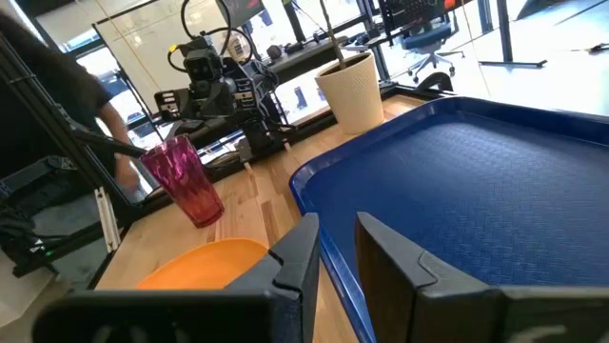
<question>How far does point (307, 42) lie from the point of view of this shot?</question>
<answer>Roughly 138.3cm</answer>
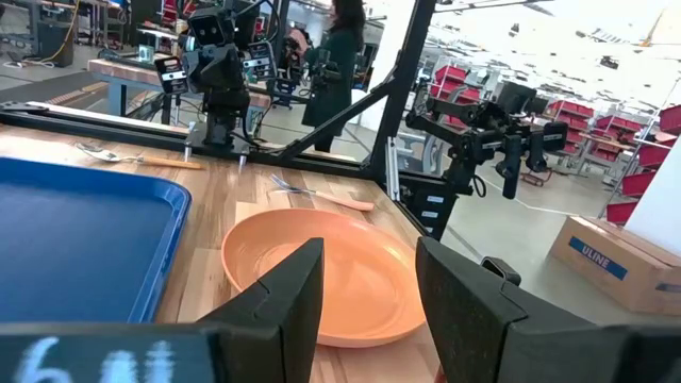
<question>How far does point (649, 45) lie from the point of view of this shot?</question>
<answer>Roughly 417.5cm</answer>
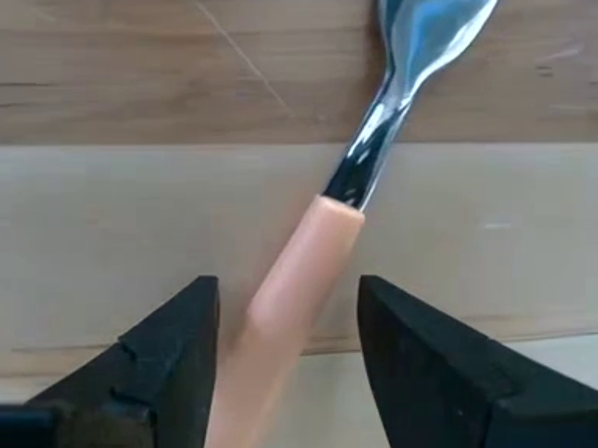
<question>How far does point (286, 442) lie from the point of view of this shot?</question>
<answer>Roughly 13.8cm</answer>
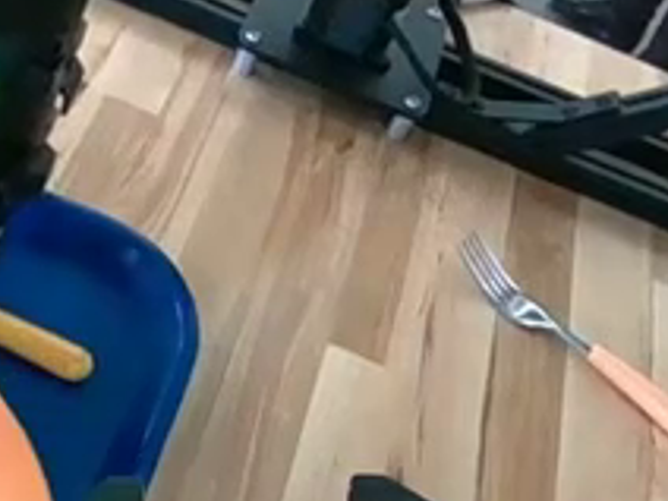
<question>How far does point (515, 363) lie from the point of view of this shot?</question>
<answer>Roughly 58.1cm</answer>
